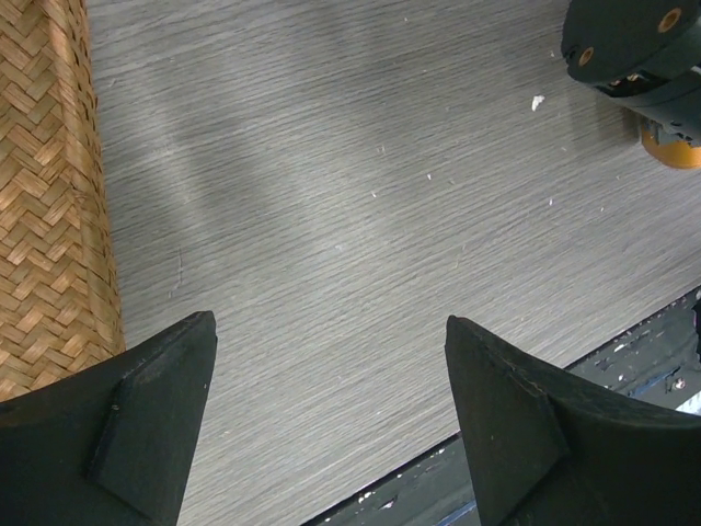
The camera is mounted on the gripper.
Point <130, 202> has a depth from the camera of 197 millimeters.
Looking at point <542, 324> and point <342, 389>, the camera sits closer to point <342, 389>.
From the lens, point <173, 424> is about 109 millimeters away.
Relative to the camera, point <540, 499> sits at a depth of 82 millimeters.
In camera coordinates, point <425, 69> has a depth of 242 millimeters.
